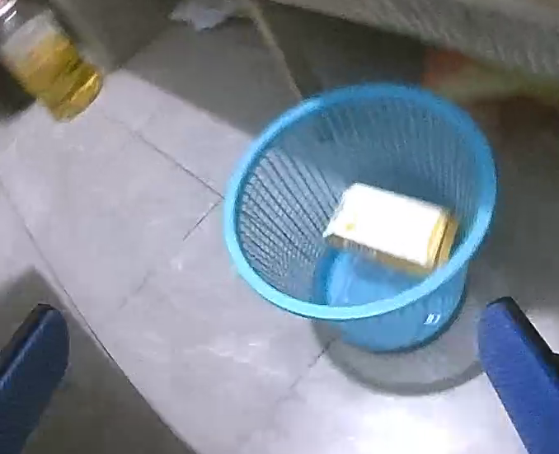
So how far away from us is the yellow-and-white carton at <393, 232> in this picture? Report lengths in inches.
21.1 inches
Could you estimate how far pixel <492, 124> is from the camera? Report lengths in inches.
26.1 inches
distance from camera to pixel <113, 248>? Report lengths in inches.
32.5 inches
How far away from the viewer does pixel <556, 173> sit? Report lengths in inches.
23.5 inches
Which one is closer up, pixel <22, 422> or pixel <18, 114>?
pixel <22, 422>
